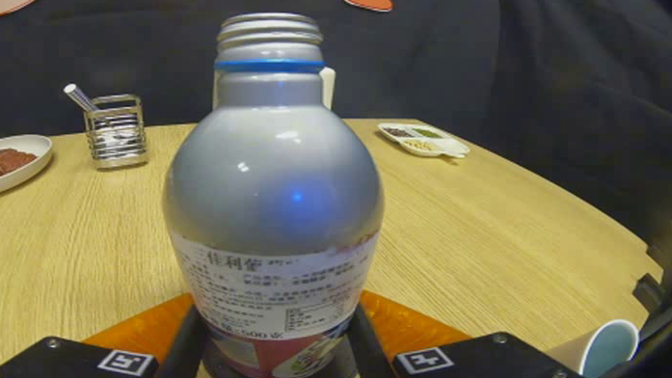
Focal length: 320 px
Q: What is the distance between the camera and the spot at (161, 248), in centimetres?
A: 20.1 centimetres
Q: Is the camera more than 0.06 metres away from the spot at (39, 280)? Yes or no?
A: Yes
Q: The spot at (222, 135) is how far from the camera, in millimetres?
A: 77 millimetres
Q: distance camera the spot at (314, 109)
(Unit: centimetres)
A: 8.6 centimetres
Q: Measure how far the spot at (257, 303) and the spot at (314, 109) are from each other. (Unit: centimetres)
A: 6.7 centimetres
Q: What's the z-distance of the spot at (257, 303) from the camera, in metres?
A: 0.086 metres
